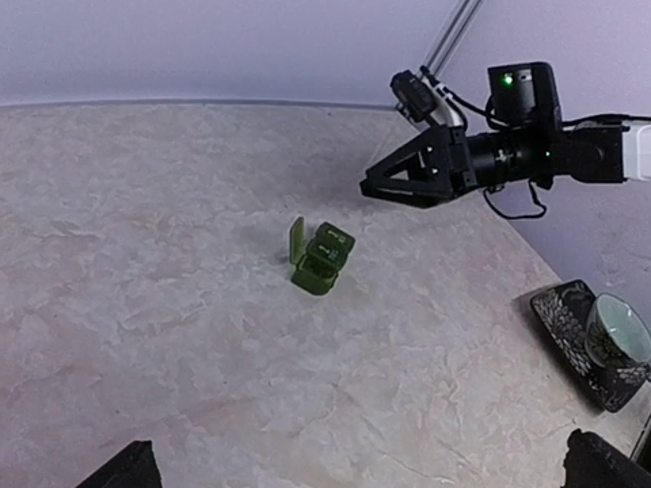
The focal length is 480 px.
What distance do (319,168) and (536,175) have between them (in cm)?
29.2

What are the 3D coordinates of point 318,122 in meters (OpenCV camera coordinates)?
(-0.013, -0.189, 0.734)

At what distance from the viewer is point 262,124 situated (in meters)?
0.662

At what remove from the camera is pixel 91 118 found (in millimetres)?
514

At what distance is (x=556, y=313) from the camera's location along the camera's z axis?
593mm

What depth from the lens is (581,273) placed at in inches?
30.23

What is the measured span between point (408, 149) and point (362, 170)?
22.9cm

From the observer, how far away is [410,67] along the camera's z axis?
0.891 metres

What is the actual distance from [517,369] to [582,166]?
0.812 feet

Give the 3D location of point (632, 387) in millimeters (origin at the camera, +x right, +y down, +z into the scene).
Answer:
(414, 199, 538)

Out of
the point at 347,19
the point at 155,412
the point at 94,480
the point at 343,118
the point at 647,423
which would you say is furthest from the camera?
the point at 343,118

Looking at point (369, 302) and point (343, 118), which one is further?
point (343, 118)

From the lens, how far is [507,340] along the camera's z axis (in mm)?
545

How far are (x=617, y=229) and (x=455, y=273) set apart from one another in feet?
1.142

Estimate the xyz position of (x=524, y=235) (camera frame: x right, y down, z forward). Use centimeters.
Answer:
(36.9, -1.5, 84.1)

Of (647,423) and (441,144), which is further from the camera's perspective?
(647,423)

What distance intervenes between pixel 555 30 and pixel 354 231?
53.3 cm

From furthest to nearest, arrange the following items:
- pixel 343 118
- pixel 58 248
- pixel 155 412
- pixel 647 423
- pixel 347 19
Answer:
pixel 343 118 → pixel 347 19 → pixel 647 423 → pixel 58 248 → pixel 155 412

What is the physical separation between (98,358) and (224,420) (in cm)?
10.6

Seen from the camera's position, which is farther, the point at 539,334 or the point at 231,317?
the point at 539,334

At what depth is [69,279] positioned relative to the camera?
1.191 feet

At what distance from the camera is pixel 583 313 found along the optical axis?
2.023 feet

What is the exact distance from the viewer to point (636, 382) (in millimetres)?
546
